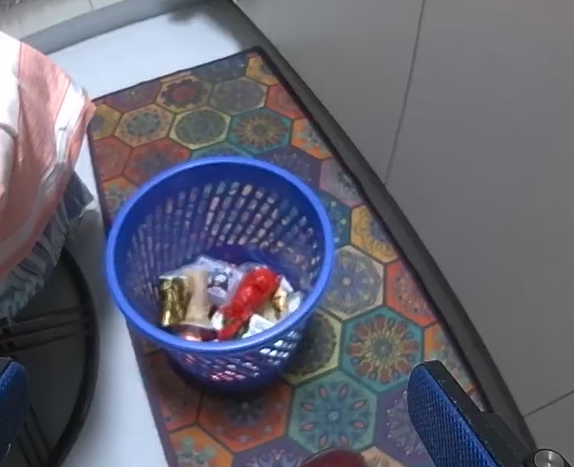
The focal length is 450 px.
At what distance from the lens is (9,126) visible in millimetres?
306

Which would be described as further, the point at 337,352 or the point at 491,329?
the point at 337,352

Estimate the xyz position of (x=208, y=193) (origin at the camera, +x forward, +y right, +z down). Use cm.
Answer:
(59.0, -10.3, -5.3)

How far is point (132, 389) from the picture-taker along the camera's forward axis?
0.639 meters

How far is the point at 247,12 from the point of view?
0.997 m

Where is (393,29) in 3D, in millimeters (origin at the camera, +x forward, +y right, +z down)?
(522, 142, -255)

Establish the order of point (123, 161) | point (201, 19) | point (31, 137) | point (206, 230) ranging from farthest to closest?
point (201, 19)
point (123, 161)
point (206, 230)
point (31, 137)

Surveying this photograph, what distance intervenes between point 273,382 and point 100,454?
0.286m

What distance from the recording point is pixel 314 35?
739mm

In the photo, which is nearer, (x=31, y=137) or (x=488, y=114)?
(x=31, y=137)

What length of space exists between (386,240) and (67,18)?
103.6 cm

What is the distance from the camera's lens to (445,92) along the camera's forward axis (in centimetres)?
48.3

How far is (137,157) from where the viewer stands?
895 mm

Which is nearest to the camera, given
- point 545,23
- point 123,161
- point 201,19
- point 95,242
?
point 545,23

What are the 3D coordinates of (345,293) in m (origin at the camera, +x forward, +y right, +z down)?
(0.726, 0.095, 0.095)

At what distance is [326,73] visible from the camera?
765mm

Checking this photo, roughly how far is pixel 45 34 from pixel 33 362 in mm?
939

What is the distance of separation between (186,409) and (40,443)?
0.248 m

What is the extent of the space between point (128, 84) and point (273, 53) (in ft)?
1.217

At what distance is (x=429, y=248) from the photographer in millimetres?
642

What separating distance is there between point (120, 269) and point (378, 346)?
15.83 inches

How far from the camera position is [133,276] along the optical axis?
529mm
